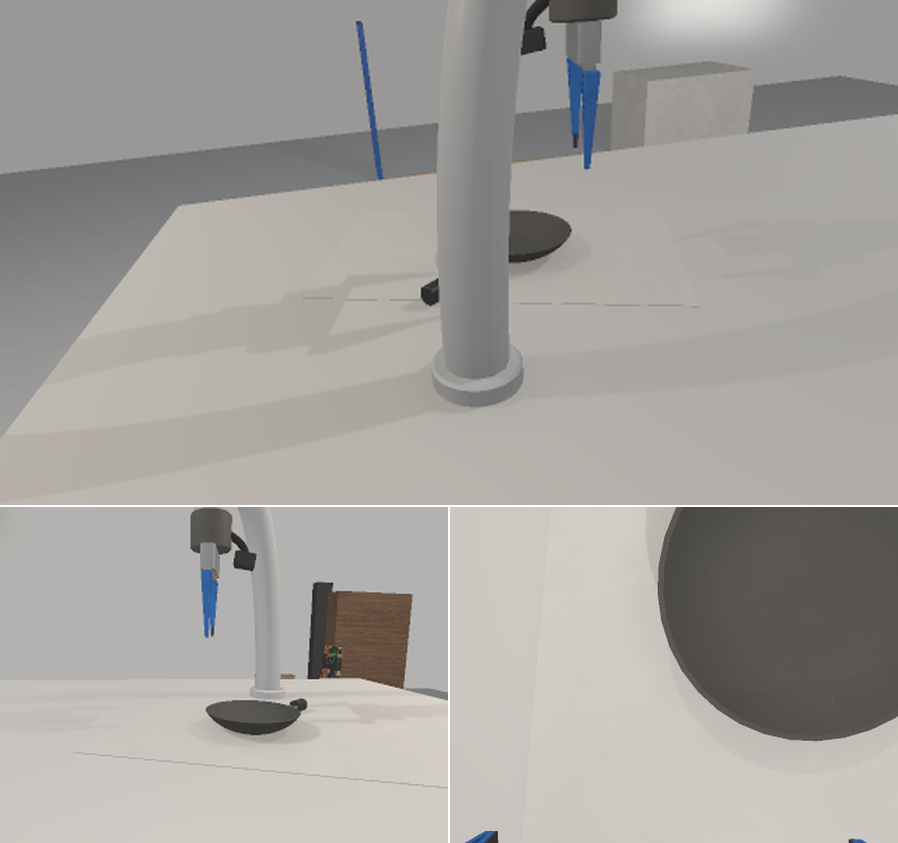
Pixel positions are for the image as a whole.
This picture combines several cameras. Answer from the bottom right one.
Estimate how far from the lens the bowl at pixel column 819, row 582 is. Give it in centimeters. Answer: 26.4 cm
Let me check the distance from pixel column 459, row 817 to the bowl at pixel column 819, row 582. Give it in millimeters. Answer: 258 mm
